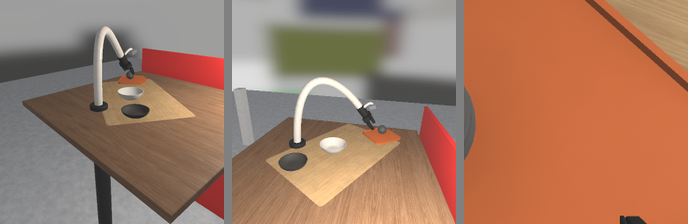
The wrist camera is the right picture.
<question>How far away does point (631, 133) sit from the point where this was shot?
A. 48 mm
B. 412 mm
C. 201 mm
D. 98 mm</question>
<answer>C. 201 mm</answer>
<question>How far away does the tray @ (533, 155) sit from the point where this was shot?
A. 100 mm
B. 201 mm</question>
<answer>B. 201 mm</answer>
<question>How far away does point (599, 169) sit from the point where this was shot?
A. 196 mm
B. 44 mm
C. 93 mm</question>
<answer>A. 196 mm</answer>
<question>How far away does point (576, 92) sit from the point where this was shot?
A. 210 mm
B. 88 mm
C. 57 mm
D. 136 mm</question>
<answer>A. 210 mm</answer>
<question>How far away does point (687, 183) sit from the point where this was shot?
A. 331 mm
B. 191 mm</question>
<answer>B. 191 mm</answer>
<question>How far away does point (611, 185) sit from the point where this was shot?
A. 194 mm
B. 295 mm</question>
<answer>A. 194 mm</answer>
